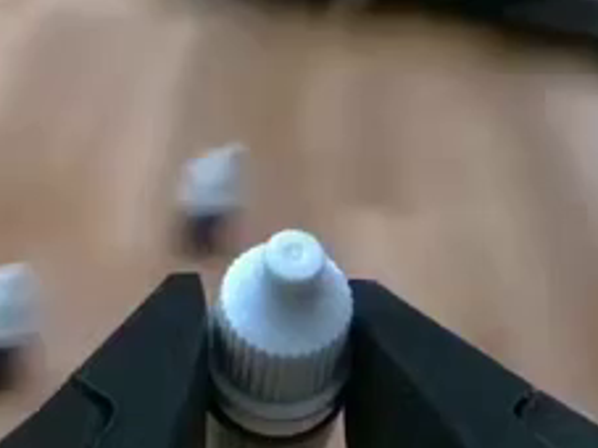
<question>Which lies at the greater depth: point (299, 98) or point (209, 233)?</question>
<answer>Point (299, 98).</answer>
<question>Is point (233, 238) set back farther from the camera than point (425, 433)?</question>
<answer>Yes.</answer>
<question>How far away from the viewer does point (343, 296) sit?</question>
<answer>9.7 cm.</answer>
<question>Which is the closer of the two, point (404, 191) or point (409, 6)?</question>
<answer>Point (404, 191).</answer>
